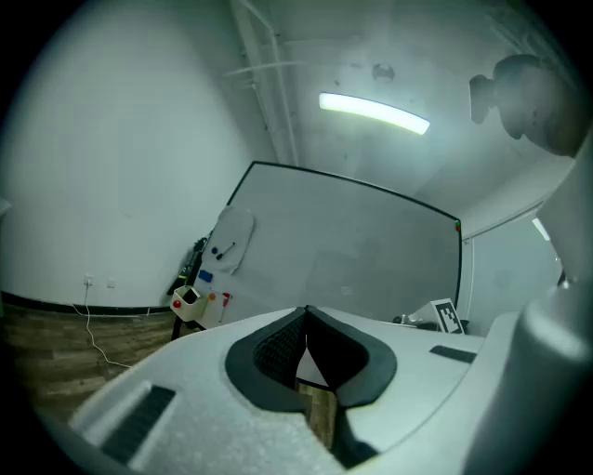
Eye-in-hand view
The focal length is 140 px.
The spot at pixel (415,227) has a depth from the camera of 0.5 m.
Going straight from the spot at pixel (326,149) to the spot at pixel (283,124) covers 0.9 m.
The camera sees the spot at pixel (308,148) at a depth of 2.6 m.
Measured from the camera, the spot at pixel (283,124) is 2.1 m away.
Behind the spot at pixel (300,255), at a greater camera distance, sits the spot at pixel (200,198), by 1.1 m.
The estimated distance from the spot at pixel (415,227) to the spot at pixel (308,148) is 2.7 m.
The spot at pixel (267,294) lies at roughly 0.5 m from the camera.
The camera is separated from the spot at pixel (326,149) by 2.4 m.
